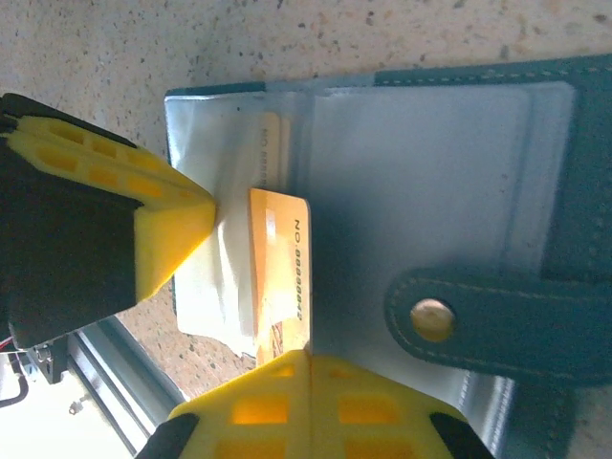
| point-to-point distance the orange card at <282, 258>–the open card holder at <430, 143> | 0.05 metres. |
| point-to-point distance the point at <143, 76>–the point at <275, 321> | 0.14 metres. |
| foreground pick, the orange card at <282, 258> vs the point at <143, 76> | The orange card at <282, 258>. |
| depth difference (the open card holder at <430, 143> farther than the point at <189, 412>) | 0.03 metres. |
| camera range to the point at <275, 321> | 0.11 metres. |
| measured distance the point at <54, 39> to the point at <189, 412> | 0.26 metres. |
| sensor-to-point at <574, 306> distance | 0.08 metres. |
| the point at <54, 39> observed depth | 0.23 metres. |
